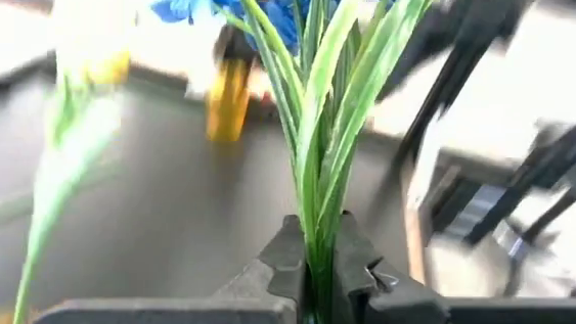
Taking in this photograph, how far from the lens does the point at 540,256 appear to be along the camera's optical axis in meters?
1.664

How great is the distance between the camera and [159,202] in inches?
17.64

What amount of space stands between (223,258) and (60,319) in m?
0.391

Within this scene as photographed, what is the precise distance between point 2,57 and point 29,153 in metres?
0.293

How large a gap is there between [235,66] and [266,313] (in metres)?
0.542

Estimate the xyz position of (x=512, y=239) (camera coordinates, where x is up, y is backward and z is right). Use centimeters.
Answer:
(-38.2, -162.5, 109.6)

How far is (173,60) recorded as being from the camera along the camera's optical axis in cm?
72.3

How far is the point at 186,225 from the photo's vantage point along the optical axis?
0.430m

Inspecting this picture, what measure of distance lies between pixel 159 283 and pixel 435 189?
0.520 m

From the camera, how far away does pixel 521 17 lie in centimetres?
46.7

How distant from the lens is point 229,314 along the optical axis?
3.4cm

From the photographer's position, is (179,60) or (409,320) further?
(179,60)

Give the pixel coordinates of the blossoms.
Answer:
(257, 1)

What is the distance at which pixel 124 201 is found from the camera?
17.22 inches

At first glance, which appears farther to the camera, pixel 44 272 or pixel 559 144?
pixel 559 144

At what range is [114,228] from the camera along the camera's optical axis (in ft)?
1.327

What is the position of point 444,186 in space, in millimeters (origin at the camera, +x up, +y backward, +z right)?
(-48, -645, 302)

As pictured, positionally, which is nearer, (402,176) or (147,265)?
(147,265)
